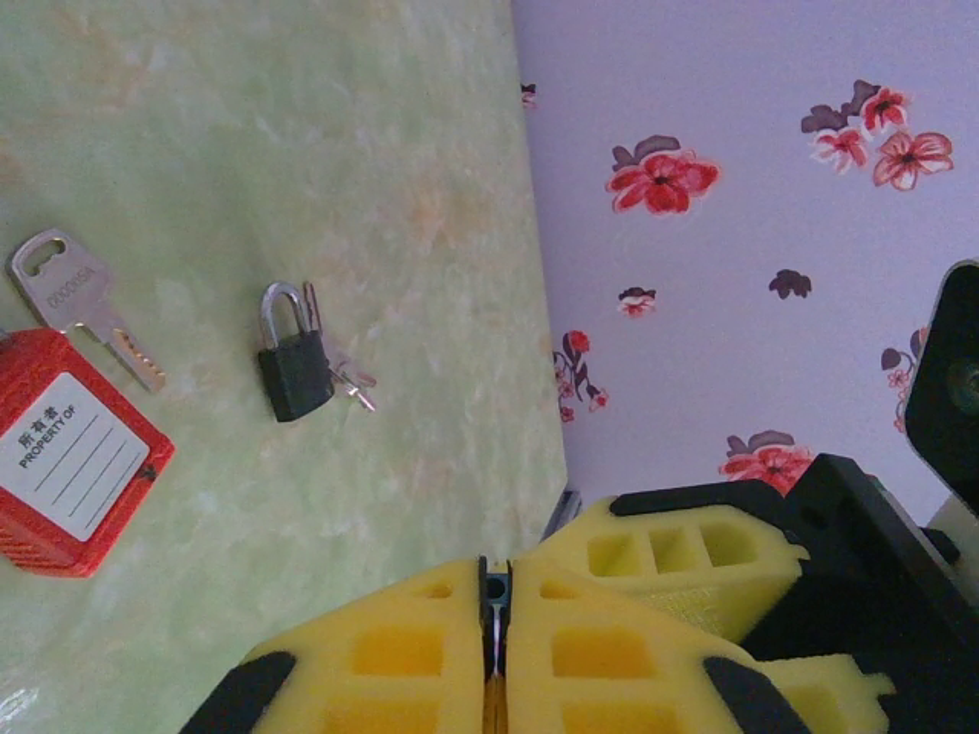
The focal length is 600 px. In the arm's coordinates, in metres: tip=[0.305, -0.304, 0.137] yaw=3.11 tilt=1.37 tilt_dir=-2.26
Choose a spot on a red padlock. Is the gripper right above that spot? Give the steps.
Red padlock: pixel (83, 457)
Going straight down, the gripper lands at: (40, 557)
Offset right in the picture ≈ 0.002 m
Offset up in the picture ≈ 0.022 m
Picture right, in the arm's axes = (cos(yaw), sin(yaw)) = (cos(3.11), sin(3.11)) = (-1.000, 0.032)
Picture up, in the arm's axes = (-sin(yaw), cos(yaw)) = (-0.032, -1.000)
Move = offset right × picture right + offset up × picture up = 0.002 × (-1.000, 0.032) + 0.022 × (-0.032, -1.000) = (-0.003, -0.022) m
New position = tip + move = (0.305, -0.304) + (-0.003, -0.022) = (0.302, -0.326) m
Length of the move = √((-0.003)² + (-0.022)²) = 0.022 m
Lined up (within 0.02 m)? 0.022 ≥ 0.02, so no
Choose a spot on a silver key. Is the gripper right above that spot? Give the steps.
Silver key: pixel (69, 286)
Going straight down, the gripper lands at: (40, 557)
Offset right in the picture ≈ -0.001 m
Offset up in the picture ≈ 0.068 m
Picture right, in the arm's axes = (cos(yaw), sin(yaw)) = (cos(3.11), sin(3.11)) = (-1.000, 0.032)
Picture up, in the arm's axes = (-sin(yaw), cos(yaw)) = (-0.032, -1.000)
Move = offset right × picture right + offset up × picture up = -0.001 × (-1.000, 0.032) + 0.068 × (-0.032, -1.000) = (-0.001, -0.068) m
New position = tip + move = (0.305, -0.304) + (-0.001, -0.068) = (0.304, -0.372) m
Length of the move = √((-0.001)² + (-0.068)²) = 0.068 m
Lined up (within 0.02 m)? 0.068 ≥ 0.02, so no
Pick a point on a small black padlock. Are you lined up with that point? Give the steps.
Small black padlock: pixel (294, 363)
Going straight down, the gripper lands at: (40, 557)
Offset right in the picture ≈ 0.080 m
Offset up in the picture ≈ 0.077 m
Picture right, in the arm's axes = (cos(yaw), sin(yaw)) = (cos(3.11), sin(3.11)) = (-1.000, 0.032)
Picture up, in the arm's axes = (-sin(yaw), cos(yaw)) = (-0.032, -1.000)
Move = offset right × picture right + offset up × picture up = 0.080 × (-1.000, 0.032) + 0.077 × (-0.032, -1.000) = (-0.082, -0.074) m
New position = tip + move = (0.305, -0.304) + (-0.082, -0.074) = (0.223, -0.378) m
Length of the move = √((-0.082)² + (-0.074)²) = 0.110 m
Lined up (within 0.02 m)? 0.110 ≥ 0.02, so no
